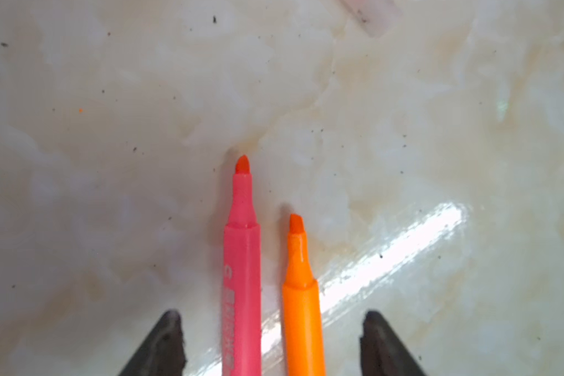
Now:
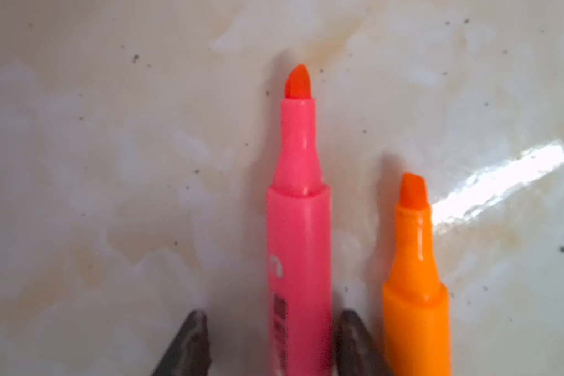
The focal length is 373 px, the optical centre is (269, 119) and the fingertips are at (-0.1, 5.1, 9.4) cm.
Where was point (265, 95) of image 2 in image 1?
[212, 171]
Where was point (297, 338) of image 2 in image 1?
[241, 315]
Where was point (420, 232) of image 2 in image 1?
[300, 246]
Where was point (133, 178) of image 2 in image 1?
[128, 224]
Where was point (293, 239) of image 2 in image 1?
[239, 254]
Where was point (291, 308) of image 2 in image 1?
[238, 296]
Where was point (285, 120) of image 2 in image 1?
[235, 185]
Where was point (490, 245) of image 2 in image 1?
[343, 255]
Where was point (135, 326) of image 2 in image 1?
[124, 326]
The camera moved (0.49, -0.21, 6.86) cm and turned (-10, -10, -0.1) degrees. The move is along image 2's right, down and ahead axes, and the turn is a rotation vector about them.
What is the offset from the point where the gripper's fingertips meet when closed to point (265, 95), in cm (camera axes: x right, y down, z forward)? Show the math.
Match in image 1: (212, 171)
Lens distortion: small
Without the rotation = (212, 171) rotated by (10, 10, 0.1) degrees = (278, 105)
Disparity in x = 278 − 265 = 13 px
Pixels from centre = 278 − 269 = 9 px
Depth = (focal length × move right − pixels from centre × move ahead) / disparity = (373 × 0.49 − 9 × 6.86) / 13 = (182.77 − 61.74) / 13 = 121.03 / 13 = 9.3 cm
Right of the camera = (x − centre x) × depth / focal length = (265 − 269) × 9.3 / 373 = -0.1 cm
Down from the camera = (y − centre y) × depth / focal length = (95 − 119) × 9.3 / 373 = -0.6 cm
Offset = (right, down, depth) − fingertips = (-0.1, -0.6, 9.3) − (-0.1, 5.1, 9.4) = (0.0, -5.7, -0.1) cm
Between the fingers? no
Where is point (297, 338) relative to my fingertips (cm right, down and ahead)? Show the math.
Match in image 1: (241, 315)
Lens distortion: small
Without the rotation = (241, 315) rotated by (10, 10, 0.1) degrees = (306, 238)
Disparity in y = 238 − 338 = -100 px
Pixels from centre = 238 − 119 = 119 px
Depth = (focal length × move down − pixels from centre × move ahead) / disparity = (373 × (-0.21) − 119 × 6.86) / (-100) = (-78.33 − 816.34) / (-100) = -894.67 / (-100) = 8.9 cm
Right of the camera ≈ 0.7 cm
Down from the camera ≈ 4.9 cm
Offset = (right, down, depth) − fingertips = (0.7, 4.9, 8.9) − (-0.1, 5.1, 9.4) = (0.8, -0.2, -0.5) cm
Between the fingers? yes
